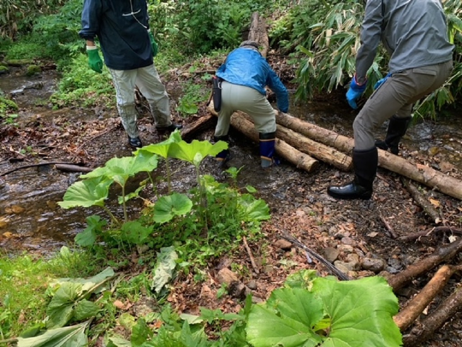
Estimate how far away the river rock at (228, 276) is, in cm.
262.9
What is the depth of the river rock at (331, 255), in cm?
299.8
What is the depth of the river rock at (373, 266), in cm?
290.6
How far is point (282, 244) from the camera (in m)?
3.061
